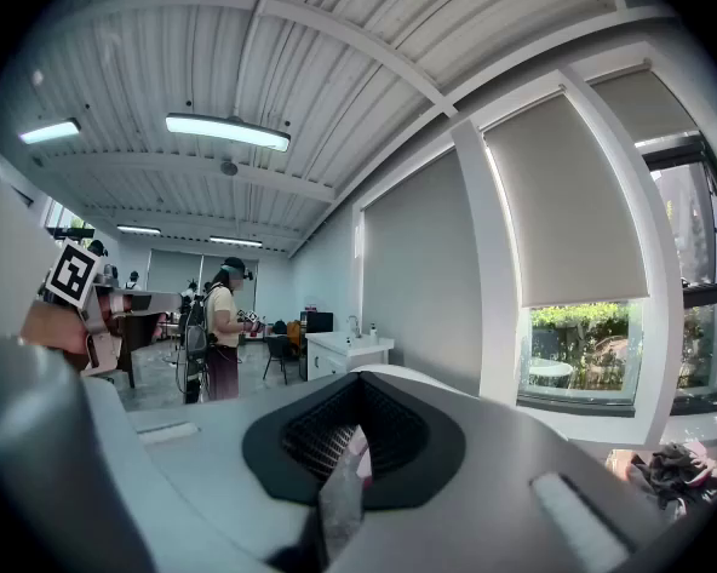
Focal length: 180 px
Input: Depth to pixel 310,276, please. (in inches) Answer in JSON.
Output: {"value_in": 153.1}
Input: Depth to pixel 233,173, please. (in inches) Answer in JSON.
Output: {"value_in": 61.9}
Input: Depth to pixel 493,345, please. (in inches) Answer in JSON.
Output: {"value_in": 35.6}
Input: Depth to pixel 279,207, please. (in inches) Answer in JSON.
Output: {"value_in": 121.4}
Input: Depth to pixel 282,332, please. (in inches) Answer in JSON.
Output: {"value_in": 181.7}
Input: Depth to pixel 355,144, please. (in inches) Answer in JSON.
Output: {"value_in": 68.7}
